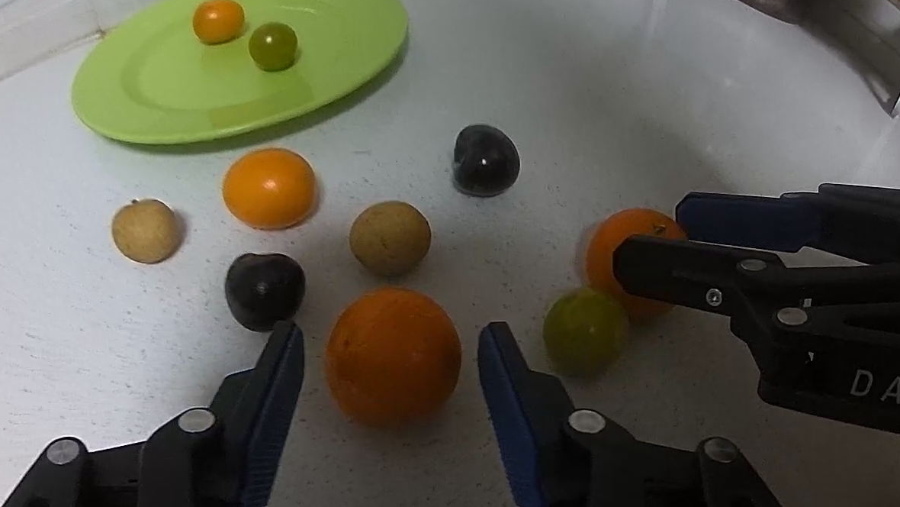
If the goal is to get the small orange fruit at pixel (266, 186) farther from the photo's vertical midline, should I tap its left or right side?
(A) right
(B) left
Answer: (A)
Moving sideways at a steady speed, the small orange fruit at pixel (266, 186) would exit the picture quickest by heading which way, right or left?
(A) right
(B) left
Answer: (B)
After spinning the image half a turn, is the green plate at pixel (152, 82) on the right-hand side?
(A) yes
(B) no
Answer: (A)
